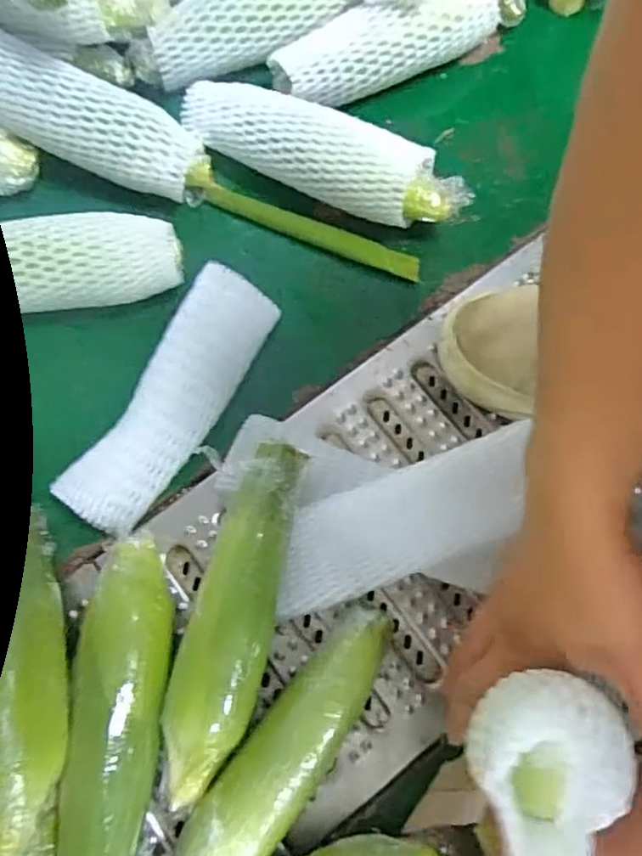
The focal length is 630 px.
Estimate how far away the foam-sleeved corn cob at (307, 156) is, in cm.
52.2
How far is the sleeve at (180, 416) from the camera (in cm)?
47.7
